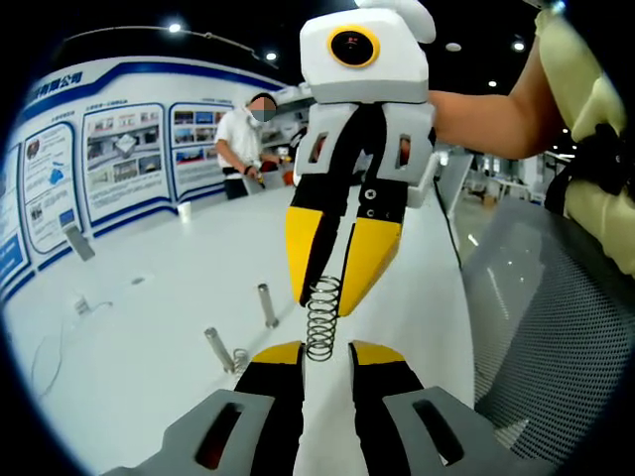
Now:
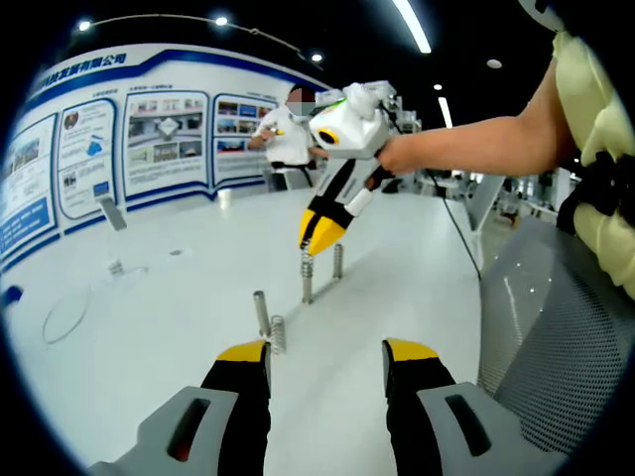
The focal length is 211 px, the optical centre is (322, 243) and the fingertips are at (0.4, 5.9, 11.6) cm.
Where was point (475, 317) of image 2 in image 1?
[462, 314]
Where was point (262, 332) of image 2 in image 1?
[226, 369]
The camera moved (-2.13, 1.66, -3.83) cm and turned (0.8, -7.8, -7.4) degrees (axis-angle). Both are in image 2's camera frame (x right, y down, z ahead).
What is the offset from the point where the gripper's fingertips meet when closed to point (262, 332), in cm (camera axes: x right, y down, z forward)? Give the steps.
Same point in image 1: (226, 369)
Lens distortion: too large to triangulate
Estimated depth ~ 21.7 cm
Right of the camera ~ -6.8 cm
Down from the camera ~ 10.2 cm
Offset = (right, down, depth) - fingertips = (-6.8, 10.2, 21.7) - (0.4, 5.9, 11.6) = (-7.2, 4.3, 10.1) cm
Between the fingers? no
